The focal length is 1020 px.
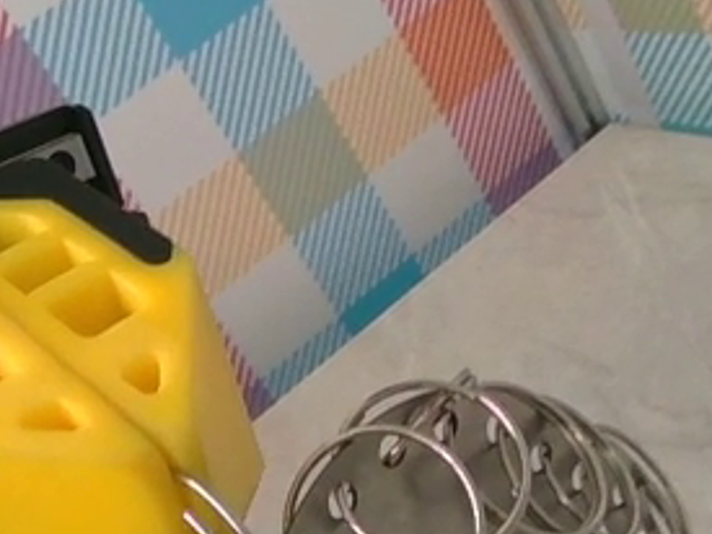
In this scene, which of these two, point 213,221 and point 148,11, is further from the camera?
point 213,221

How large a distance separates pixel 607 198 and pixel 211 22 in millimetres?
334

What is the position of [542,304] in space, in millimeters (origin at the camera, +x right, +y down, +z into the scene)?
(130, 26, 739)

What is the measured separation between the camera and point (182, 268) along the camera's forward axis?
0.434ft

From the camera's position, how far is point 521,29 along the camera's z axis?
0.902 metres

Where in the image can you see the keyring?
(516, 483)

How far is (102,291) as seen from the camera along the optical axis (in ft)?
0.422

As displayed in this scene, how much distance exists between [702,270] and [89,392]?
2.066 ft

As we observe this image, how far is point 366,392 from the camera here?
29.62 inches

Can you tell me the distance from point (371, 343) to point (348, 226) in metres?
0.119

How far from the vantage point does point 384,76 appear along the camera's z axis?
856 mm

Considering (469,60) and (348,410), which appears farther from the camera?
(469,60)

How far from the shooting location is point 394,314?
32.15 inches

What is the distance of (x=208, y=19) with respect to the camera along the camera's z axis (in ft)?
2.523

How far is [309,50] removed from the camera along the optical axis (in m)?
0.816

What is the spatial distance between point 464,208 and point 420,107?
10.5 cm

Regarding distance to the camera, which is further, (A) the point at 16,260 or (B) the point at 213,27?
(B) the point at 213,27

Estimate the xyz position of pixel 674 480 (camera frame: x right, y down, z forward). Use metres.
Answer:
(0.166, 0.112, 0.559)
